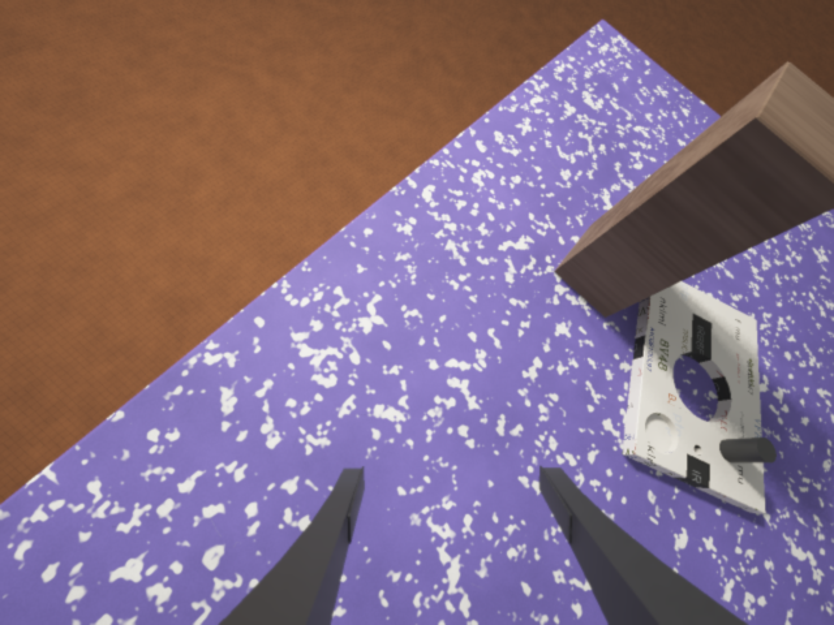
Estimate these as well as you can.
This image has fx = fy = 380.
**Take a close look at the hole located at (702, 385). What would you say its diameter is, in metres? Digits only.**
0.049

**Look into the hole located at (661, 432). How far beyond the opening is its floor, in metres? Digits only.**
0.005

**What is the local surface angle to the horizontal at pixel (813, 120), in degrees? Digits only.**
0

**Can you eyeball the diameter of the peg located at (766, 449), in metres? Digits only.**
0.015

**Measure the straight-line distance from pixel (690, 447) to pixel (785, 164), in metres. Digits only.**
0.171

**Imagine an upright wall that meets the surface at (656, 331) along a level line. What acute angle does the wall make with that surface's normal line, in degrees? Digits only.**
0

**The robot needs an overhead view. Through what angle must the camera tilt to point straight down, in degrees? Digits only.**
26

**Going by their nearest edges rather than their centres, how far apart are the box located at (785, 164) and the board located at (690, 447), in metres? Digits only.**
0.006

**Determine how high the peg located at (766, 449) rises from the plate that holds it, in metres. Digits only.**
0.023

